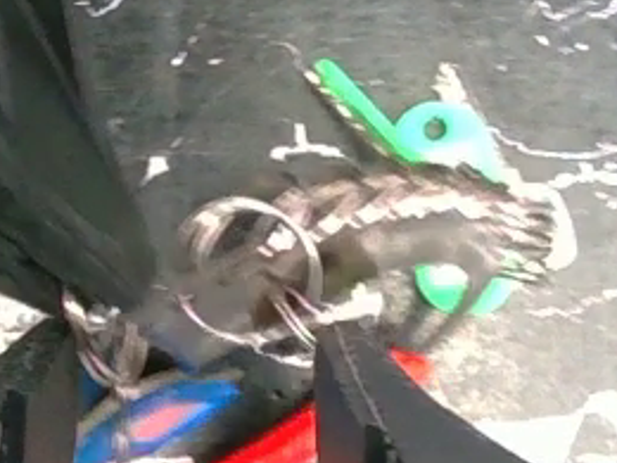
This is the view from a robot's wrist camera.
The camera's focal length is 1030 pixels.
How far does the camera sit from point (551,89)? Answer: 24.2 centimetres
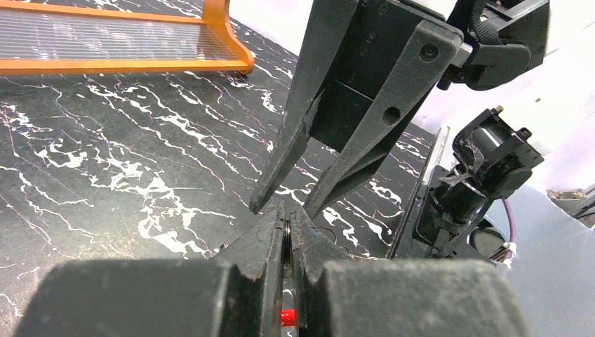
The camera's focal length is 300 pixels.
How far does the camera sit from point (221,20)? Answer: 56.7 centimetres
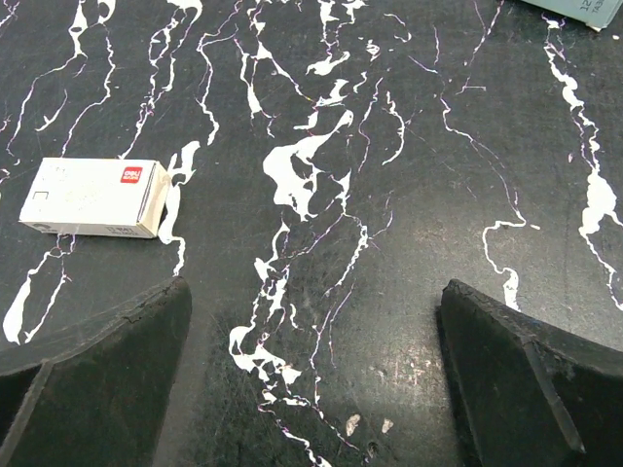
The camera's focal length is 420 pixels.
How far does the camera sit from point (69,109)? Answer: 22.1 centimetres
